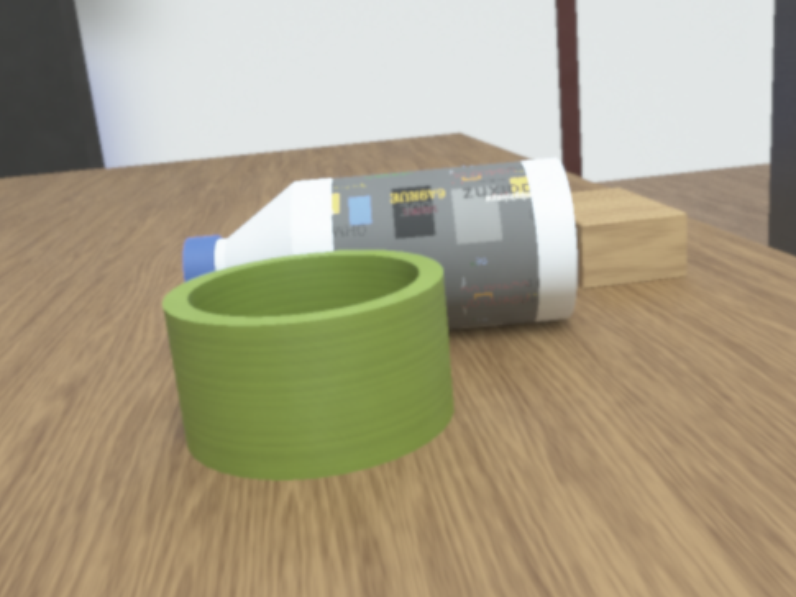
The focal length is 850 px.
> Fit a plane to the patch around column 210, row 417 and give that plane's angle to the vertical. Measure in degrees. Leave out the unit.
0
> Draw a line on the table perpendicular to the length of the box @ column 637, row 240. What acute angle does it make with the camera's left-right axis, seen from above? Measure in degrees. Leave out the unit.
5
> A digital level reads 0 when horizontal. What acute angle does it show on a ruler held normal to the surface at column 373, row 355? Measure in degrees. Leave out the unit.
0
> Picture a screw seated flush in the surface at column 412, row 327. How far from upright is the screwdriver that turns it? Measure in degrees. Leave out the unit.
90
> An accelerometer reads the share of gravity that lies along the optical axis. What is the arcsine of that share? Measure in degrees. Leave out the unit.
16
